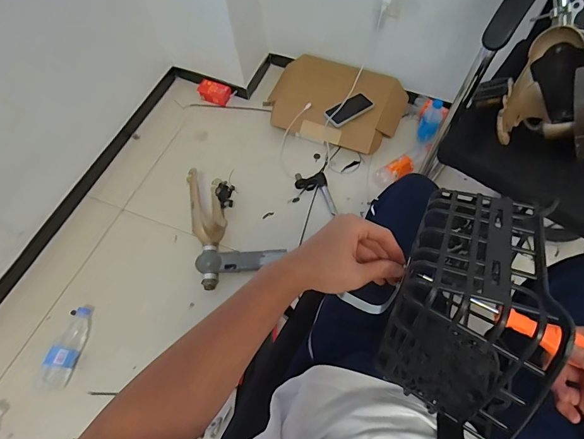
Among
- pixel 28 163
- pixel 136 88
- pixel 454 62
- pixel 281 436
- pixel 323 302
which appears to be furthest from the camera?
pixel 136 88

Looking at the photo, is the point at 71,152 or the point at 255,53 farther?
the point at 255,53

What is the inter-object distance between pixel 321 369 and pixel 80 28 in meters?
1.191

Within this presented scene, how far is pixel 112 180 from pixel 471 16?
49.48 inches

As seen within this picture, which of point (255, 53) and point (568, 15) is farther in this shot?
point (255, 53)

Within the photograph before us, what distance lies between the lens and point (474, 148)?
731mm

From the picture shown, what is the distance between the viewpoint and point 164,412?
307mm

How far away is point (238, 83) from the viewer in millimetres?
1394

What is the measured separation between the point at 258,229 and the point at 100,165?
57.1cm

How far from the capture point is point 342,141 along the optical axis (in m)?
1.268

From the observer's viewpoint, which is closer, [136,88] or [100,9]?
[100,9]

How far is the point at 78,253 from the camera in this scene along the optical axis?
3.838 ft

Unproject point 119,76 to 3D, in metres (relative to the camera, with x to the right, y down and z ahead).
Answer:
(-0.562, -0.466, 1.312)

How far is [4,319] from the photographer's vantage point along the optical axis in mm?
1073

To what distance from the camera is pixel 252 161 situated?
1260mm

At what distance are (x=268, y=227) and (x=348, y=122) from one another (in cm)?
43.2

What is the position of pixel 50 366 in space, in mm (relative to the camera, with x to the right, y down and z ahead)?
(-594, 367, 951)

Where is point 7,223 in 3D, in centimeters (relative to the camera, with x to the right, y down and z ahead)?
(-78.9, 1.5, 110.6)

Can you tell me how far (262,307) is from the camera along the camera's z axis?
0.366 m

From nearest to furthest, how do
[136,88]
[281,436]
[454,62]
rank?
[281,436] → [454,62] → [136,88]

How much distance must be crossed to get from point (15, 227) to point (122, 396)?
103.1cm

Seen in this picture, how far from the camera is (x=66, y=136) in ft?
3.928

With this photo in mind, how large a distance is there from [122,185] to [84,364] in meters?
0.558
